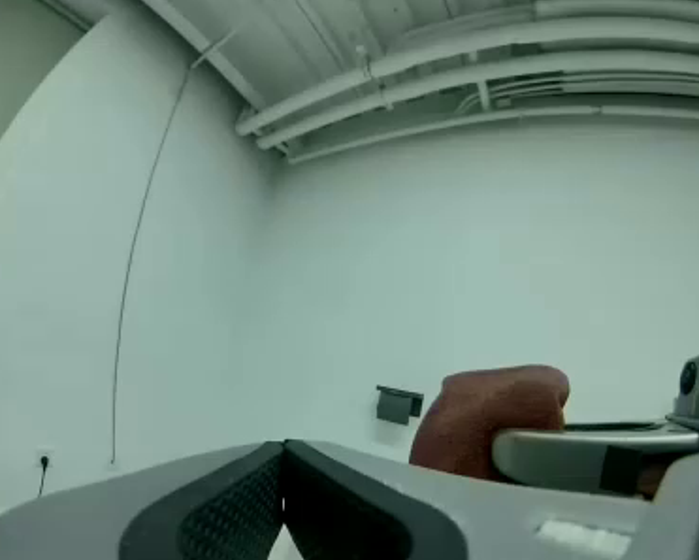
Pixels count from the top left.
Question: Now find how far the point at 80,142 is from the point at 366,298. In meters, please. Answer in JSON.
Answer: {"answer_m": 1.65}

Question: Roughly how far is the point at 362,219 from the point at 537,259 in the actual scene? In meters, please. Answer in JSON.
Answer: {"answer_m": 0.94}

Question: How far is the point at 475,440 from the point at 178,140? In meters, please. Answer in JSON.
Answer: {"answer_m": 1.93}

Question: Guess how far the point at 362,219 is from the lens. In meters, please. Answer in JSON.
Answer: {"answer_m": 1.70}

Question: Is the point at 178,140 in excess of 3 metres from the lens? Answer in JSON.
Answer: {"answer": false}

